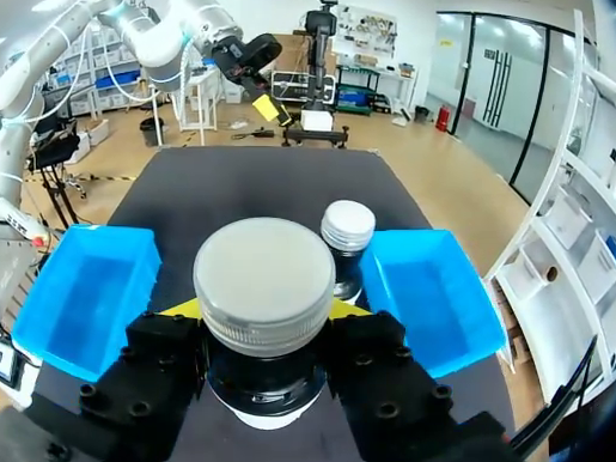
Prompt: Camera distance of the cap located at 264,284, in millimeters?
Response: Around 71 millimeters.

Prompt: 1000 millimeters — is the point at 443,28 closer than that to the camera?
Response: No

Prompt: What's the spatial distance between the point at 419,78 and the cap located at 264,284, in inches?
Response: It's about 206 inches.

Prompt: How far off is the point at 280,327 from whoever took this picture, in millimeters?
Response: 66 millimeters, roughly.

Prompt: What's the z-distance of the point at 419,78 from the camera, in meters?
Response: I'd estimate 3.87 meters.

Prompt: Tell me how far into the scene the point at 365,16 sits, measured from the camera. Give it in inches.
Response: It's 120 inches away.

